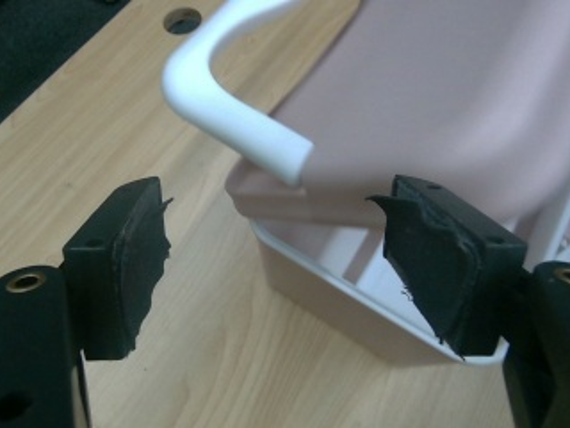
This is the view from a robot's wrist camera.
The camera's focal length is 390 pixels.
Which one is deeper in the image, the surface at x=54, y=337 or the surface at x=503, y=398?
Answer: The surface at x=503, y=398
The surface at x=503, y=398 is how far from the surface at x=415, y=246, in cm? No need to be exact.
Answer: 28 cm
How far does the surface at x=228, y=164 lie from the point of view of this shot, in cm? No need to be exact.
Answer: 39 cm
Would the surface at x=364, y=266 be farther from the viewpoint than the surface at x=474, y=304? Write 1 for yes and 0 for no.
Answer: 1
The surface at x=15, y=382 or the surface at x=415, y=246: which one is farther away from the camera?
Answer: The surface at x=415, y=246
